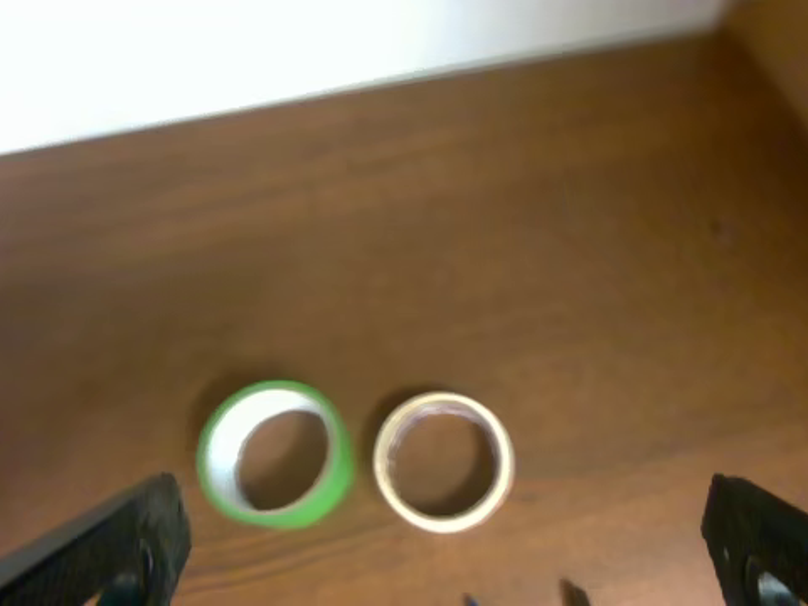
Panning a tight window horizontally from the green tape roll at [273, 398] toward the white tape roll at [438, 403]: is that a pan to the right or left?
Right.
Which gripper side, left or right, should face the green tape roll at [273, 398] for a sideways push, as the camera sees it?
Left.
